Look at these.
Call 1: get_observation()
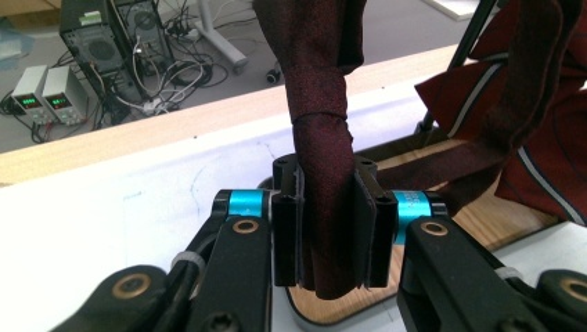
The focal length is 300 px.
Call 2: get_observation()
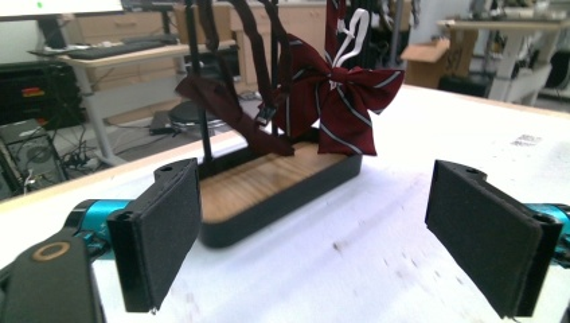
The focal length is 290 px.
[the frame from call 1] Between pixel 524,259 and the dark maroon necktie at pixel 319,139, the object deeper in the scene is pixel 524,259.
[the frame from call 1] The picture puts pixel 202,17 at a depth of 1.556 meters.
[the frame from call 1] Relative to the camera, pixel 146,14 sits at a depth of 1.291 meters.
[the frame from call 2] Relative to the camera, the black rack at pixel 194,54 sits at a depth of 0.256 meters.
